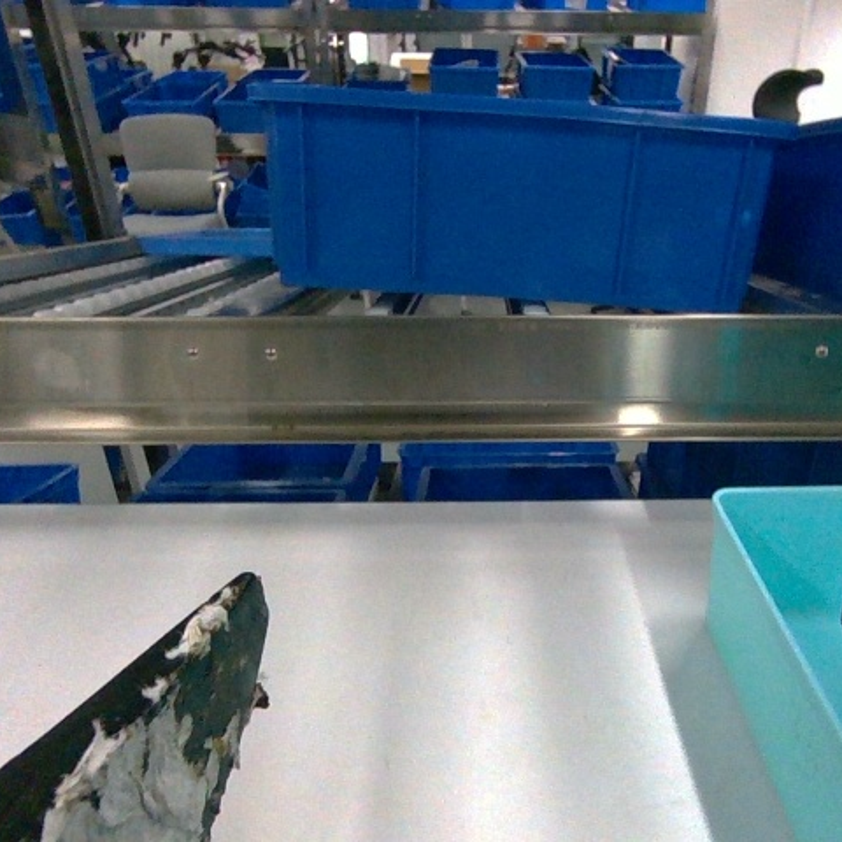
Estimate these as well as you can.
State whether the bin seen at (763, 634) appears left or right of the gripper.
Right.
